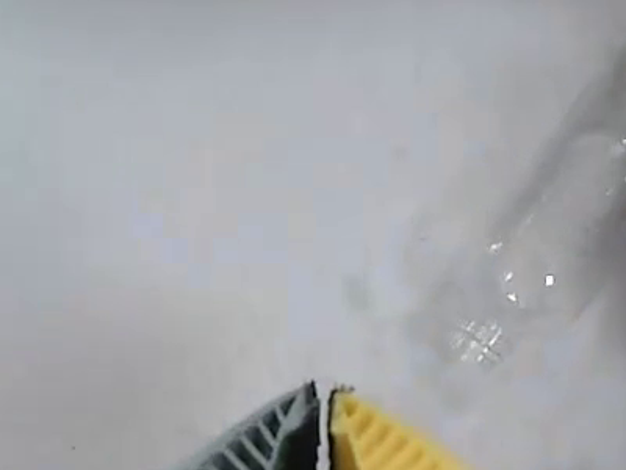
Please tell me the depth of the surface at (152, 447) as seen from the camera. around 25.7 centimeters
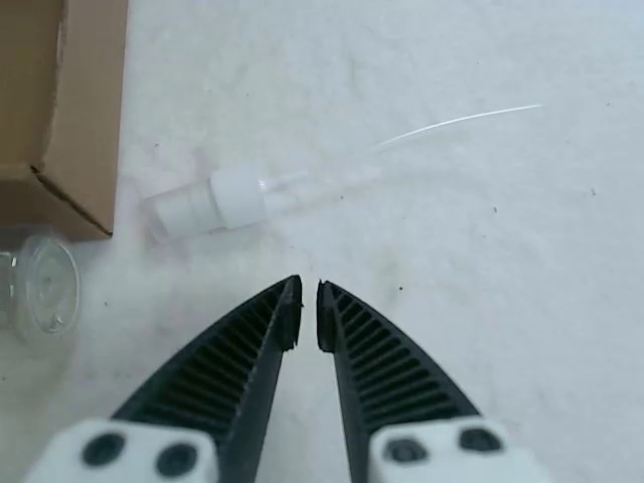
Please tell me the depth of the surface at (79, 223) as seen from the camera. around 16.8 centimeters
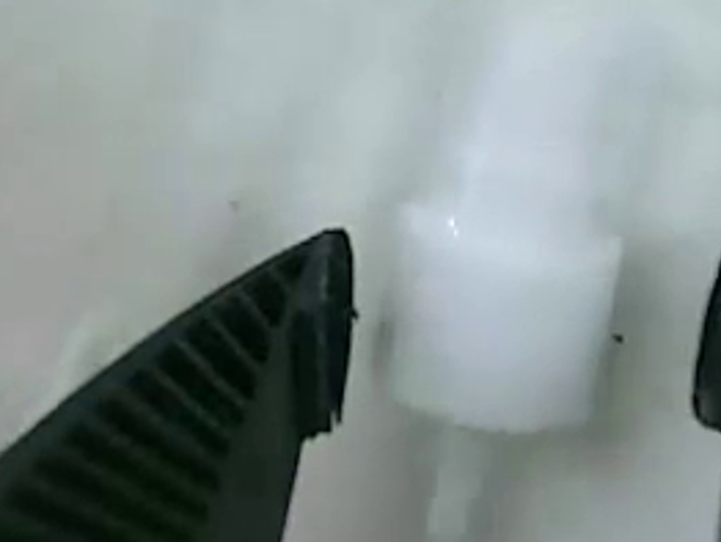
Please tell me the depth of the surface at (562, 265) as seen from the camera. around 13.6 centimeters
